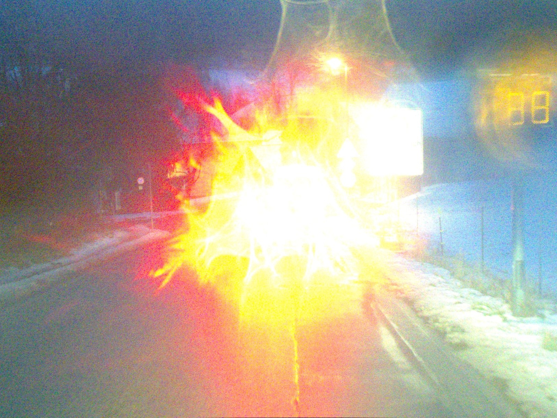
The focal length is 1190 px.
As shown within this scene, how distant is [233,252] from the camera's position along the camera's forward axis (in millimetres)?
25892

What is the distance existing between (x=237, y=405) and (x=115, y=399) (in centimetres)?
94

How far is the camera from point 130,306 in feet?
55.5

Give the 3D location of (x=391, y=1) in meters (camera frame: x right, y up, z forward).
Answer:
(2.69, 4.91, 28.40)

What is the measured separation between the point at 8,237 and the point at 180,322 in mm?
16344

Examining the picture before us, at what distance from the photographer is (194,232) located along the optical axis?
25907mm

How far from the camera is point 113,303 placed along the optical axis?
16835 mm

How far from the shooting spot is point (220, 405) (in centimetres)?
867

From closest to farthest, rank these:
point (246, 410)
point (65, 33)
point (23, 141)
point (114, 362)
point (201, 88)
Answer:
point (246, 410)
point (114, 362)
point (23, 141)
point (65, 33)
point (201, 88)

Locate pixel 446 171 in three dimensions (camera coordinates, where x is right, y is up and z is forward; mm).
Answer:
(4034, 884, 28632)

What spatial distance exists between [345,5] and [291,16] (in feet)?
4.31

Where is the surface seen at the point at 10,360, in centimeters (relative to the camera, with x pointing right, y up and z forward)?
(-261, -147, 1169)

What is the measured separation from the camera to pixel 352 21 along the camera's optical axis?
28402 mm

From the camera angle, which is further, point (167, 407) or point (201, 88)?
point (201, 88)

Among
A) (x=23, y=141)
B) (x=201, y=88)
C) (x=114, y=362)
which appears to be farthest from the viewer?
(x=201, y=88)

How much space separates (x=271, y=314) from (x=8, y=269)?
13.7 meters

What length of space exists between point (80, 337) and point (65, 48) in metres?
38.3

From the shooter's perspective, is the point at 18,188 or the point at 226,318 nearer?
the point at 226,318

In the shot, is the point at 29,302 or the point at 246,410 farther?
the point at 29,302

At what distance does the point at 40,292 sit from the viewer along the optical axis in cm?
2041

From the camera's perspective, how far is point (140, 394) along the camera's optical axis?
913cm

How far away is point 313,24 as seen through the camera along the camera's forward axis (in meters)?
28.5

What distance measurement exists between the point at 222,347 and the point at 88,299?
6943mm
